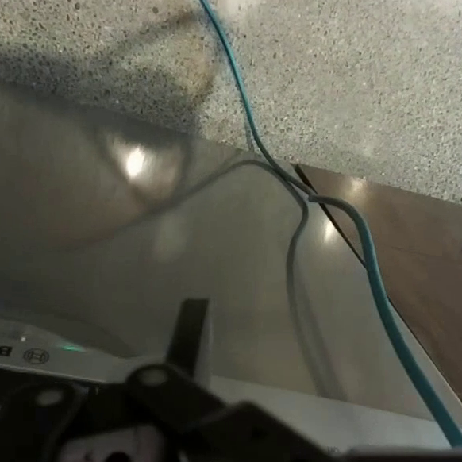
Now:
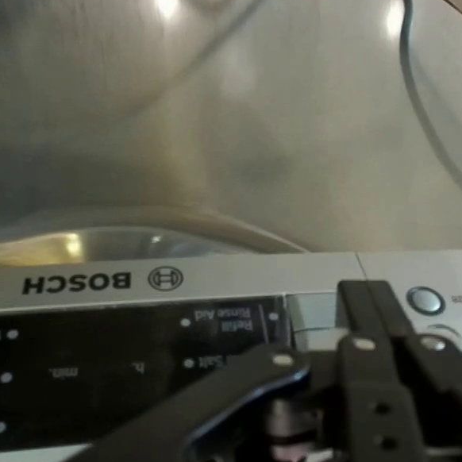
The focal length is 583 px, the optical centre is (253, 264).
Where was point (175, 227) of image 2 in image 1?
[60, 330]
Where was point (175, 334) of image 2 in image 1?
hidden
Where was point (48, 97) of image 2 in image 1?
out of view
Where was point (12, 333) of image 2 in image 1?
out of view
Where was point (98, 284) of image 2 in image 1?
out of view
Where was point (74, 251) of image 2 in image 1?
out of view
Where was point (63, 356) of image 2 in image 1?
out of view
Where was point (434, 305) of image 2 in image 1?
hidden
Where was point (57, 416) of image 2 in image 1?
out of view
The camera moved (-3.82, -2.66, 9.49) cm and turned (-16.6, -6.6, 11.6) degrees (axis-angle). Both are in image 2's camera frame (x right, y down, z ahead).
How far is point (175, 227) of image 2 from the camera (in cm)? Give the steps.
Match in image 1: (60, 330)
Lens distortion: small
Without the rotation = (60, 330) rotated by (16.6, 6.6, -11.6) degrees = (132, 191)
Parallax in x = 132 - 175 = -43 px
Pixels from centre = 132 - 253 = -121 px
Depth = (focal length * move right - pixels from centre * move ahead) / parallax = (583 * (-3.82) - (-121) * 9.49) / (-43) = (-2227.06 - (-1148.29)) / (-43) = -1078.77 / (-43) = 25.1 cm
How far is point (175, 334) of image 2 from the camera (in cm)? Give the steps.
Match in image 1: hidden, so can't triangulate
Depth: about 18.2 cm
